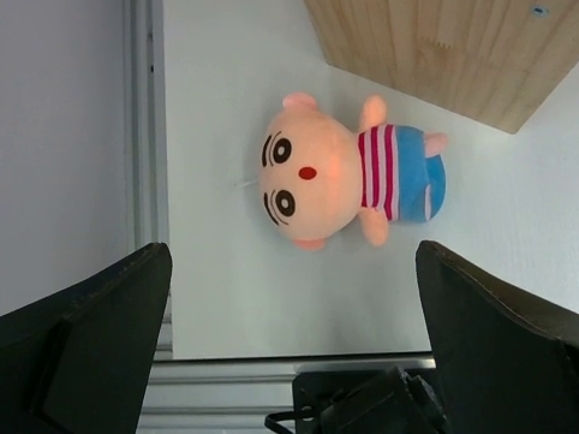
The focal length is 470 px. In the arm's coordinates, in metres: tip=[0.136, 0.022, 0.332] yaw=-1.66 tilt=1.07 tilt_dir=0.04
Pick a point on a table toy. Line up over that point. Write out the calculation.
Table toy: pixel (336, 170)
Where the gripper would land: (371, 273)
Gap right in the picture ≈ -0.019 m
Gap up in the picture ≈ 0.084 m
Picture right, in the arm's axes = (cos(yaw), sin(yaw)) = (cos(-1.66), sin(-1.66)) = (-0.089, -0.996)
Picture up, in the arm's axes = (-sin(yaw), cos(yaw)) = (0.996, -0.089)
Move = gap right × picture right + gap up × picture up = -0.019 × (-0.089, -0.996) + 0.084 × (0.996, -0.089) = (0.085, 0.011) m
Goal = tip + move = (0.136, 0.022) + (0.085, 0.011) = (0.221, 0.033) m
Distance to move = √(0.085² + 0.011²) = 0.086 m
Lined up already (within 0.02 m)? 0.086 ≥ 0.02, so no
